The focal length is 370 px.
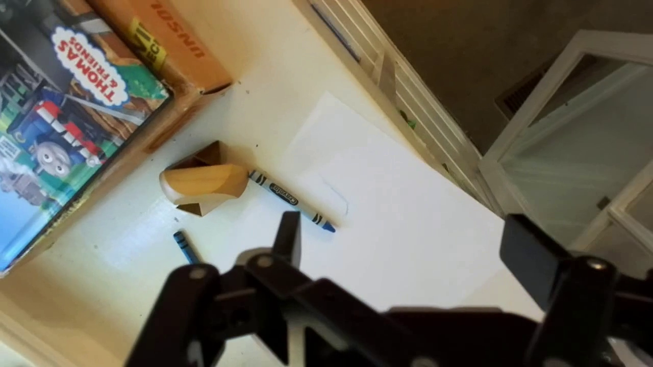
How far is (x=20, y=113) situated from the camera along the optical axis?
10.49 inches

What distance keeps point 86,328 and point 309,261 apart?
0.30 m

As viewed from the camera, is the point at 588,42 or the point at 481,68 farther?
the point at 481,68

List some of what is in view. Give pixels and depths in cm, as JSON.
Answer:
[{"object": "small wooden block", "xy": [204, 179], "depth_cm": 29.8}, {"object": "white paper", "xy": [403, 204], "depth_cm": 31.9}, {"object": "blue Crayola crayon", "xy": [291, 200], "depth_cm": 32.7}, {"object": "dark blue stick", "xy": [186, 246], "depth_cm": 37.1}]

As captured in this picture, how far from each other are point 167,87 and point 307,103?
0.10 m

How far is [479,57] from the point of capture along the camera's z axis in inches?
48.96

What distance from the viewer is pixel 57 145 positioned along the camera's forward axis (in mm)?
273

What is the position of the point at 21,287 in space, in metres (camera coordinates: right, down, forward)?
(-0.353, 0.118, 0.430)

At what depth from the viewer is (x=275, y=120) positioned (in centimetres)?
30.6

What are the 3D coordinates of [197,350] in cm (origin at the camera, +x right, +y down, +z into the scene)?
(-2.9, 3.7, 8.4)

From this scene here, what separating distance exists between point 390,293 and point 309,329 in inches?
11.14

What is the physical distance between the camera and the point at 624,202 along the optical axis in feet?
2.14

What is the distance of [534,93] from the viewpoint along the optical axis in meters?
1.17

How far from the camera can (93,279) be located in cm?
41.6

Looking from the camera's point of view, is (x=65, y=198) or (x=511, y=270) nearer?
(x=511, y=270)

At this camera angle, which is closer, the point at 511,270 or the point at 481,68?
the point at 511,270

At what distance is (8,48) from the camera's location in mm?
248

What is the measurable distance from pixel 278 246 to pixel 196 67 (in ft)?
0.59
